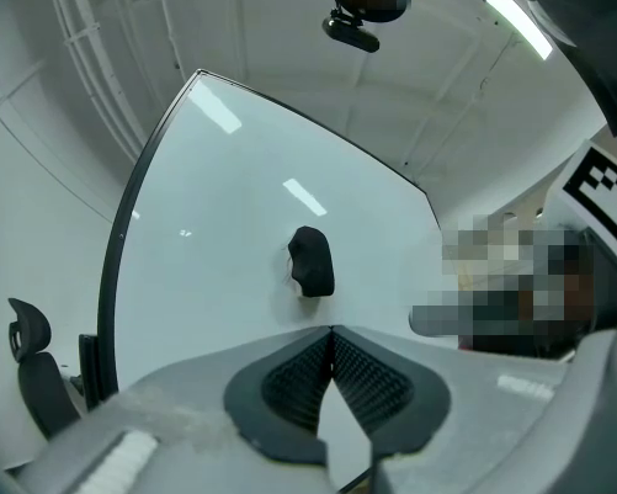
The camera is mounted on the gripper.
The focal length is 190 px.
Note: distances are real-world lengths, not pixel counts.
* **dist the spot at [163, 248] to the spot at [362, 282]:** 34.9 centimeters
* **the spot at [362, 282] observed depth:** 37.6 centimeters
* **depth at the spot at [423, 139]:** 208.2 centimeters
